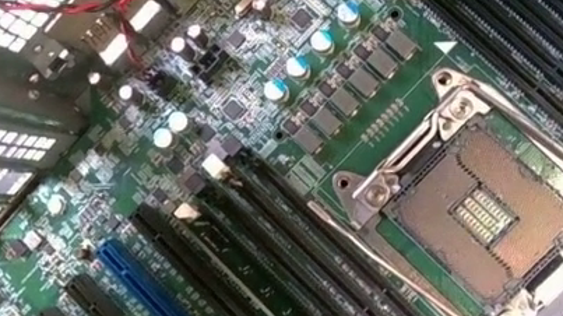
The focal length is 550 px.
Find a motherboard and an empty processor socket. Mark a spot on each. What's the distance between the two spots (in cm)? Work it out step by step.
Motherboard: pixel (301, 66), depth: about 21.5 cm
Empty processor socket: pixel (482, 207), depth: about 21.2 cm
Offset across the image: about 8.9 cm
Depth offset = 21.5 - 21.2 = 0.3 cm
Distance = sqrt(offset across the image^2 + depth offset^2) = sqrt(8.9^2 + 0.3^2) = 8.9 cm
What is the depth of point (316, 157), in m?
0.222
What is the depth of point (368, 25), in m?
0.220
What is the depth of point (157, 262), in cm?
23.2
